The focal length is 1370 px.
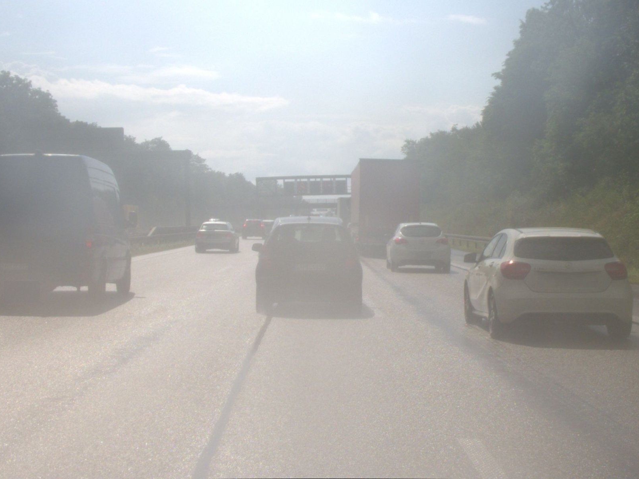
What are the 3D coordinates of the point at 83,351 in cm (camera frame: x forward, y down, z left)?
(1565, 127, 269)

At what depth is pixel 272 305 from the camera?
21512 millimetres

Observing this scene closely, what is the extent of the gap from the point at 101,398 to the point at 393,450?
3.37 m

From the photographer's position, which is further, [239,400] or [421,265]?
[421,265]

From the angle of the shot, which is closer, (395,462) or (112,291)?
(395,462)

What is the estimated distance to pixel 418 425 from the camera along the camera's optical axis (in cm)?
1017

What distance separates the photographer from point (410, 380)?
1324cm

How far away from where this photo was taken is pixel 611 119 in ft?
213

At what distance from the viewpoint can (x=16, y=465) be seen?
330 inches

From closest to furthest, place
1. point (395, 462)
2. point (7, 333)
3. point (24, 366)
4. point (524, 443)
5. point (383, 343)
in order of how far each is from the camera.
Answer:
1. point (395, 462)
2. point (524, 443)
3. point (24, 366)
4. point (383, 343)
5. point (7, 333)

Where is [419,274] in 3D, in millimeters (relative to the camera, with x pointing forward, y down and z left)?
(39722, 995, -2918)

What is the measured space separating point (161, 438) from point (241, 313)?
41.5ft

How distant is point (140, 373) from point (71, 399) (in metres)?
2.22

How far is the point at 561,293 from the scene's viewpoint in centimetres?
1644

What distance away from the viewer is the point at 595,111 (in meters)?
76.1

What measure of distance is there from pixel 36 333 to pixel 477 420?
924 centimetres

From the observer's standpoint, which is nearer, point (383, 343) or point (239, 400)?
point (239, 400)

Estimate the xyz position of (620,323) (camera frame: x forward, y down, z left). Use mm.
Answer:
(16476, 1001, -3622)

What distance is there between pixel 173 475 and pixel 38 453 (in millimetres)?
1115

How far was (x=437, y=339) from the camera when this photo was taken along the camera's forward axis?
57.5 ft

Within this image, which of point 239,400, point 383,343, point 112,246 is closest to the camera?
point 239,400

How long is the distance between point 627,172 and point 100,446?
2520 inches

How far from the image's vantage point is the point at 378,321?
67.1ft
